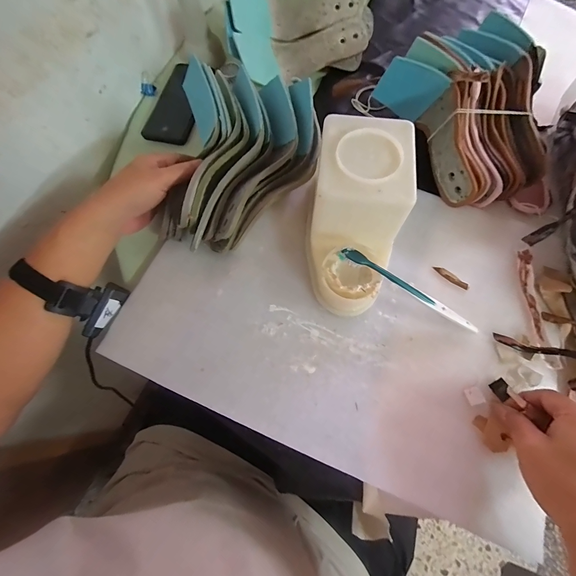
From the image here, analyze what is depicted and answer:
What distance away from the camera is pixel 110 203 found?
0.341 metres

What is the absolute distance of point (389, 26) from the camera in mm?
564

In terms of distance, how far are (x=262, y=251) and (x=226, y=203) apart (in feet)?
0.247

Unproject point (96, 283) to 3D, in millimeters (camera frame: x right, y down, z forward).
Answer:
(-244, -5, 380)

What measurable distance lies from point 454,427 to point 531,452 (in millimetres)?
66

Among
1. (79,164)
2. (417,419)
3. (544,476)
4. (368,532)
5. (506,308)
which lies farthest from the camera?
(79,164)

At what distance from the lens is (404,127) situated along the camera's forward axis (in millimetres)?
324

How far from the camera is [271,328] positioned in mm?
357

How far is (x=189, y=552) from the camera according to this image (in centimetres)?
29.2

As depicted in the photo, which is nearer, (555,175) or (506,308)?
(506,308)

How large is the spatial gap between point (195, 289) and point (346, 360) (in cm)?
20.4

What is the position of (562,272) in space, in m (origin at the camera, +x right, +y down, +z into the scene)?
(0.347, -0.020, 0.379)

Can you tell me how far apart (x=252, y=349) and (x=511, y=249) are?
35.6 centimetres

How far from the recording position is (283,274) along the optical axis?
15.23 inches

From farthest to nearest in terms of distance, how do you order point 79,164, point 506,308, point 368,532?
point 79,164
point 368,532
point 506,308

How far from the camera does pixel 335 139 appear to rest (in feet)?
1.022

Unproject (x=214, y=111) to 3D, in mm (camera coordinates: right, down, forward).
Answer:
(-95, -227, 384)

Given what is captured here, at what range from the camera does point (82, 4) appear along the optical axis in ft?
1.311

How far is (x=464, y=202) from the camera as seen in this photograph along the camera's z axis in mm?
397

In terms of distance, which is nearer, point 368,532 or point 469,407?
point 469,407

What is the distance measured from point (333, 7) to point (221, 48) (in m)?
0.199

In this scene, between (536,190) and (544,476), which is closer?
(544,476)

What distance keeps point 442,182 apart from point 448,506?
38.0 centimetres
